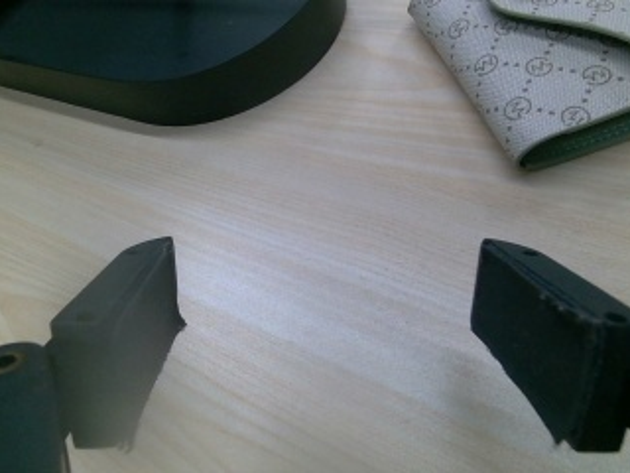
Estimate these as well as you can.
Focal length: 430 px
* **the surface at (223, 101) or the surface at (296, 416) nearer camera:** The surface at (296, 416).
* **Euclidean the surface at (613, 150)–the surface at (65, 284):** 21.9 cm.
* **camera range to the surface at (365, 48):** 21.2 cm.
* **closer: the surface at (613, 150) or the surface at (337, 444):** The surface at (337, 444).
